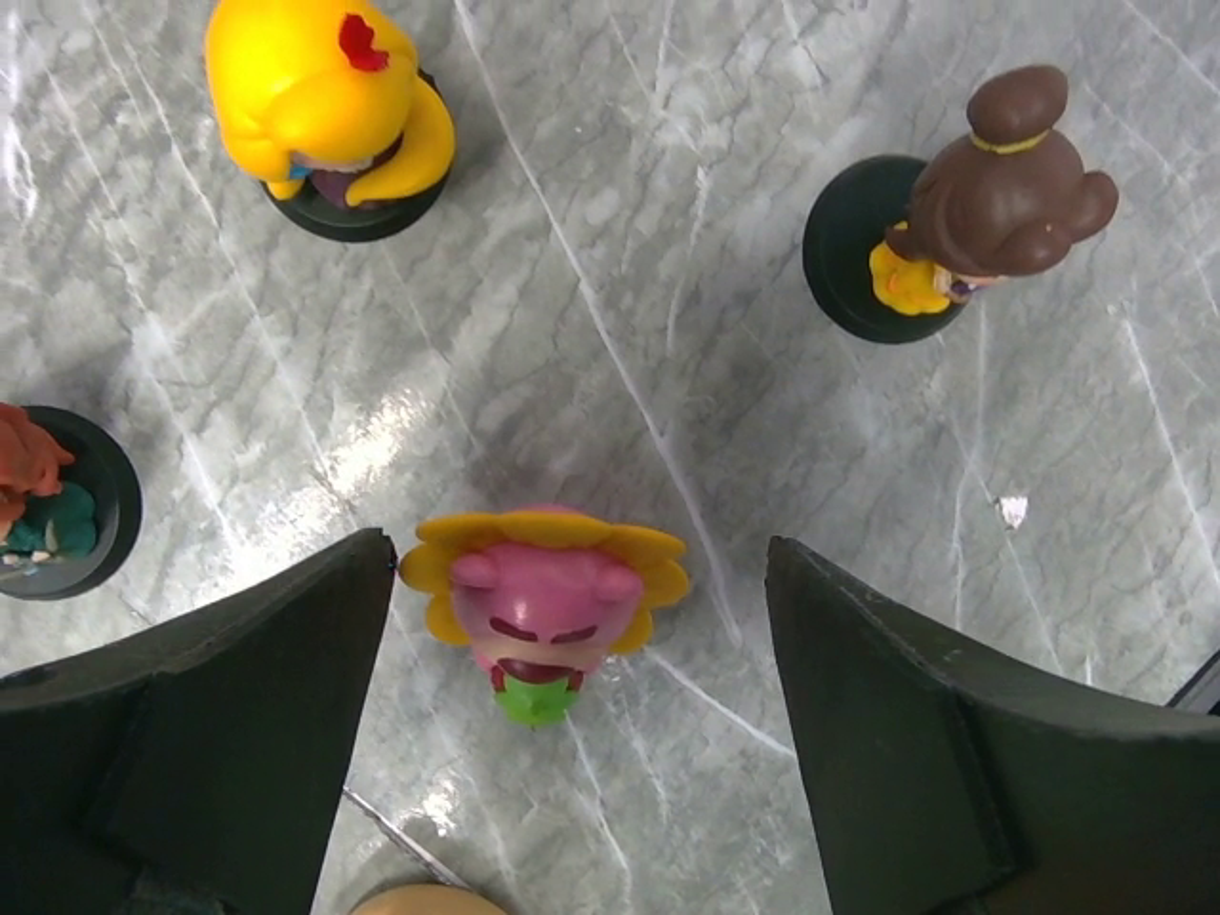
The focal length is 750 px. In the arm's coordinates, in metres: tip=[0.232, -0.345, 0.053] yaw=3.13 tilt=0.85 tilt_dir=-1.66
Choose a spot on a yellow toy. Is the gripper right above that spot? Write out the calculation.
Yellow toy: at (328, 96)
Going straight down, the gripper lands at: (577, 551)
Gap right in the picture ≈ -0.043 m
Gap up in the picture ≈ 0.078 m
Picture right, in the arm's axes = (cos(yaw), sin(yaw)) = (cos(3.13), sin(3.13)) = (-1.000, 0.012)
Picture up, in the arm's axes = (-sin(yaw), cos(yaw)) = (-0.012, -1.000)
Move = gap right × picture right + gap up × picture up = -0.043 × (-1.000, 0.012) + 0.078 × (-0.012, -1.000) = (0.042, -0.079) m
Target = tip + move = (0.232, -0.345) + (0.042, -0.079) = (0.274, -0.424) m
Length of the move = √(0.042² + (-0.079)²) = 0.089 m
Lined up (within 0.02 m)? 0.089 ≥ 0.02, so no
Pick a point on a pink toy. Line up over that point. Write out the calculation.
Pink toy: at (544, 607)
Going straight down, the gripper lands at: (577, 551)
Gap right in the picture ≈ -0.007 m
Gap up in the picture ≈ -0.008 m
Picture right, in the arm's axes = (cos(yaw), sin(yaw)) = (cos(3.13), sin(3.13)) = (-1.000, 0.012)
Picture up, in the arm's axes = (-sin(yaw), cos(yaw)) = (-0.012, -1.000)
Move = gap right × picture right + gap up × picture up = -0.007 × (-1.000, 0.012) + (-0.008) × (-0.012, -1.000) = (0.007, 0.008) m
Target = tip + move = (0.232, -0.345) + (0.007, 0.008) = (0.239, -0.337) m
Length of the move = √(0.007² + 0.008²) = 0.011 m
Lined up already (within 0.02 m)? 0.011 < 0.02, so yes
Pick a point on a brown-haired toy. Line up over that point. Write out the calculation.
Brown-haired toy: at (992, 191)
Going straight down, the gripper lands at: (577, 551)
Gap right in the picture ≈ 0.074 m
Gap up in the picture ≈ 0.069 m
Picture right, in the arm's axes = (cos(yaw), sin(yaw)) = (cos(3.13), sin(3.13)) = (-1.000, 0.012)
Picture up, in the arm's axes = (-sin(yaw), cos(yaw)) = (-0.012, -1.000)
Move = gap right × picture right + gap up × picture up = 0.074 × (-1.000, 0.012) + 0.069 × (-0.012, -1.000) = (-0.075, -0.068) m
Target = tip + move = (0.232, -0.345) + (-0.075, -0.068) = (0.157, -0.413) m
Length of the move = √((-0.075)² + (-0.068)²) = 0.101 m
Lined up already (within 0.02 m)? 0.101 ≥ 0.02, so no
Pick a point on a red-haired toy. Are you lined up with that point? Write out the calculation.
Red-haired toy: at (29, 487)
Going straight down, the gripper lands at: (577, 551)
Gap right in the picture ≈ -0.111 m
Gap up in the picture ≈ 0.011 m
Picture right, in the arm's axes = (cos(yaw), sin(yaw)) = (cos(3.13), sin(3.13)) = (-1.000, 0.012)
Picture up, in the arm's axes = (-sin(yaw), cos(yaw)) = (-0.012, -1.000)
Move = gap right × picture right + gap up × picture up = -0.111 × (-1.000, 0.012) + 0.011 × (-0.012, -1.000) = (0.111, -0.012) m
Target = tip + move = (0.232, -0.345) + (0.111, -0.012) = (0.343, -0.357) m
Length of the move = √(0.111² + (-0.012)²) = 0.112 m
Lined up (within 0.02 m)? 0.112 ≥ 0.02, so no
